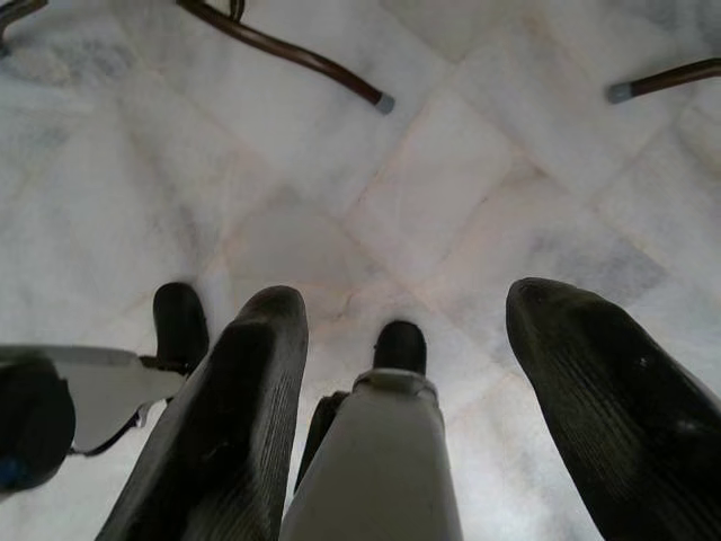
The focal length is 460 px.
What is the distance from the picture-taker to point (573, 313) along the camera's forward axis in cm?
7.6

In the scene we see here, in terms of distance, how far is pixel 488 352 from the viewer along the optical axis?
2.085ft

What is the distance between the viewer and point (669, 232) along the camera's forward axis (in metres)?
0.629

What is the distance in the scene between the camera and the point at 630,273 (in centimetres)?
62.8

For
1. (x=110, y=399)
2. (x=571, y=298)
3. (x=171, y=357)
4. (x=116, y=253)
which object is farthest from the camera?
(x=116, y=253)

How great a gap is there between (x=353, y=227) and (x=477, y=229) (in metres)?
0.177

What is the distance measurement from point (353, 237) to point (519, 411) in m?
0.335

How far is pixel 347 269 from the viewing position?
66.2 centimetres

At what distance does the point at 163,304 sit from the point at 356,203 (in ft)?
1.018

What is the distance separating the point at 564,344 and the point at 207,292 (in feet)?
2.148

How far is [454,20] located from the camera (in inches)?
26.69

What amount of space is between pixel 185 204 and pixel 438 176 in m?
0.380

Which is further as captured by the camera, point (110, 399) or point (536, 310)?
point (110, 399)

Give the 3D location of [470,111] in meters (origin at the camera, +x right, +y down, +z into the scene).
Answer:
(0.159, -0.231, 0.666)

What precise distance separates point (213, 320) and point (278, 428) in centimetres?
63.7

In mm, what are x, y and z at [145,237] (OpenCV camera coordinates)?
(-325, -48, 688)

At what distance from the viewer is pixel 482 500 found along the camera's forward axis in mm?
620

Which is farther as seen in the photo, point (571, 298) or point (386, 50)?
point (386, 50)

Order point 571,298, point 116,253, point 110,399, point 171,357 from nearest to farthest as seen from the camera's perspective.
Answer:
1. point 571,298
2. point 110,399
3. point 171,357
4. point 116,253

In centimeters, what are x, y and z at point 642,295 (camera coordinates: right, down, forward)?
(38.5, 3.7, 62.4)

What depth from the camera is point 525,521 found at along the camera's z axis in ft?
2.014

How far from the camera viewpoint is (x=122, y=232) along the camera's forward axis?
691mm

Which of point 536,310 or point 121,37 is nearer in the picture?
point 536,310
